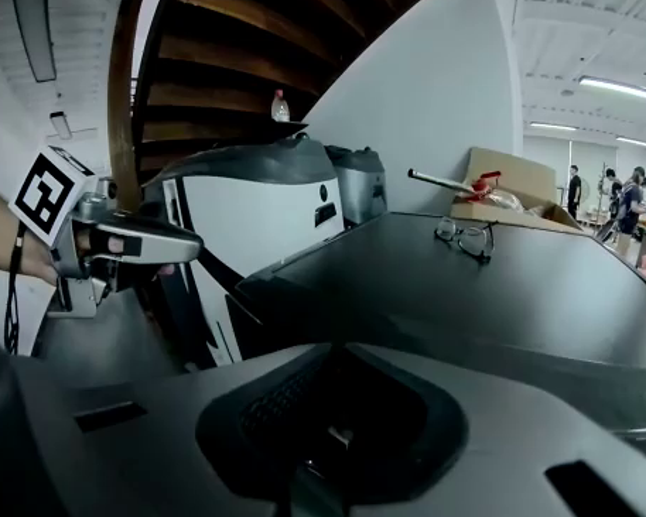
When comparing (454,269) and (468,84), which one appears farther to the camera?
(468,84)

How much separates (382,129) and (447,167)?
0.532 m

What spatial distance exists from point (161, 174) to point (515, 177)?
5.480 feet

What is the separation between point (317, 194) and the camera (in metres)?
0.597

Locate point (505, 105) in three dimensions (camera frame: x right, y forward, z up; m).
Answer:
(1.116, 0.845, 0.926)

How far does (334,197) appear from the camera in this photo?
70.1 centimetres

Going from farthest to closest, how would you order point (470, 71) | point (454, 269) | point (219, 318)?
point (470, 71)
point (219, 318)
point (454, 269)

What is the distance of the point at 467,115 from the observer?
3.264ft

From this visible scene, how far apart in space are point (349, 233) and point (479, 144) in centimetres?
128.6

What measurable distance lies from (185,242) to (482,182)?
3.143ft

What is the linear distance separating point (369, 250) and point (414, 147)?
50.55 inches

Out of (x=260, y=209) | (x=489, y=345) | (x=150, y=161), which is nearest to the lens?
(x=489, y=345)

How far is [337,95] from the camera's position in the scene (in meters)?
1.350

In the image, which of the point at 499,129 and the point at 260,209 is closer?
the point at 260,209

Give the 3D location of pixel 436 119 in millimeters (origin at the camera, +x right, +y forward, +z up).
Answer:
(732, 1104, 902)

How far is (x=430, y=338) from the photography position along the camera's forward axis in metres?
0.164

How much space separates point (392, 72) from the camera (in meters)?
1.089

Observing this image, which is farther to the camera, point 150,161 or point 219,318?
point 150,161

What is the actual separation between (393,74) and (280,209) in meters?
1.396

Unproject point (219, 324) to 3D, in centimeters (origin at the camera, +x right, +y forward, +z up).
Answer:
(-31.9, 62.7, -20.6)

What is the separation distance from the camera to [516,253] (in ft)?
0.922

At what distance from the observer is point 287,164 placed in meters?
0.493

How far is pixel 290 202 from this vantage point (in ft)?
1.681
